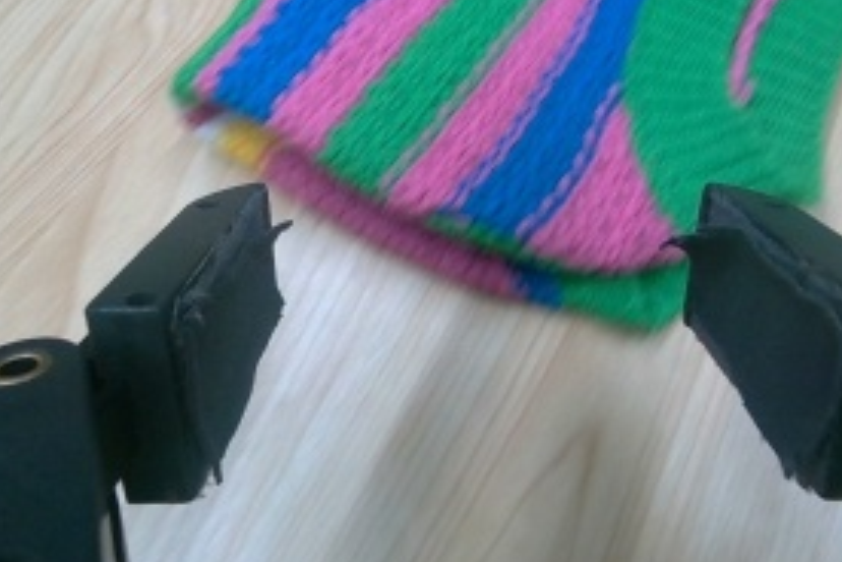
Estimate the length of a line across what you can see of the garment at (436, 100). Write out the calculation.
Physical size ≈ 14.8 cm
Edge pixels: (175, 100), (831, 100)
Apparent size = 831 - 175 = 656 px
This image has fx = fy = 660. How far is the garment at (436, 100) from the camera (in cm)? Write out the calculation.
Depth = focal length * physical size / apparent size = 660 * 14.8 / 656 = 14.9 cm
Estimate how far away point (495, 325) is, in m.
0.135
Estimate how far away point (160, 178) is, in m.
0.166
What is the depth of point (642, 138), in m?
0.137
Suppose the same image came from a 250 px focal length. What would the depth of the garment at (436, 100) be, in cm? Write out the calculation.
Depth = focal length * physical size / apparent size = 250 * 14.8 / 656 = 5.6 cm
